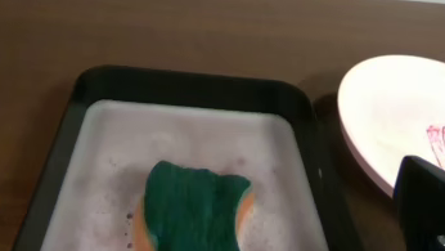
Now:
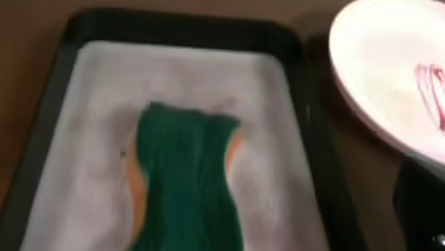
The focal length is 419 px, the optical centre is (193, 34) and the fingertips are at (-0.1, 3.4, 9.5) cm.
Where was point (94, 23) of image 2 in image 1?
[103, 82]
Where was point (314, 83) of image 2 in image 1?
[326, 145]
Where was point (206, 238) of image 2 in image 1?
out of view
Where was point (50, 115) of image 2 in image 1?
[57, 174]
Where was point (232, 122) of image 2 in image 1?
[242, 183]
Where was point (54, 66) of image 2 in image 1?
[63, 124]
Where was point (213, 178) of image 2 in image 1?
[223, 241]
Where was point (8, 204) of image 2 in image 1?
out of view
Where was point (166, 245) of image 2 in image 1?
out of view
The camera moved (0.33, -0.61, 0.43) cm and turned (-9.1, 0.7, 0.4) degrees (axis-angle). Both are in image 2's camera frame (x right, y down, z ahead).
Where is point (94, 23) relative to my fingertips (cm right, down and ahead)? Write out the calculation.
Match in image 1: (103, 82)
Lens distortion: small
With the camera's turn undone = (103, 82) rotated by (9.1, -0.7, -0.4) degrees = (98, 16)
Shift in y = 16 - 23 = -7 px, too small to triangulate
Estimated depth ≈ 34.8 cm
Right of the camera = (x - centre x) · depth / focal length = (94 - 193) · 34.8 / 419 = -8.2 cm
Down from the camera = (y - centre y) · depth / focal length = (23 - 34) · 34.8 / 419 = -0.9 cm
From the fingertips = (right, down, depth) - fingertips = (-8.2, -0.9, 34.8) - (-0.1, 3.4, 9.5) = (-8.1, -4.3, 25.3) cm
Would closing now pinch that exact spot? no
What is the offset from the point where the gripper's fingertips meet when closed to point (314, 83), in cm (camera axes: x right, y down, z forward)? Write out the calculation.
Match in image 1: (326, 145)
Lens distortion: small, but the shift is too small to rely on once the turn is undone
Estimated depth ≈ 30.9 cm
Right of the camera = (x - centre x) · depth / focal length = (314 - 193) · 30.9 / 419 = 8.9 cm
Down from the camera = (y - centre y) · depth / focal length = (83 - 34) · 30.9 / 419 = 3.6 cm
From the fingertips = (right, down, depth) - fingertips = (8.9, 3.6, 30.9) - (-0.1, 3.4, 9.5) = (9.0, 0.2, 21.4) cm
Would closing now pinch that exact spot? no
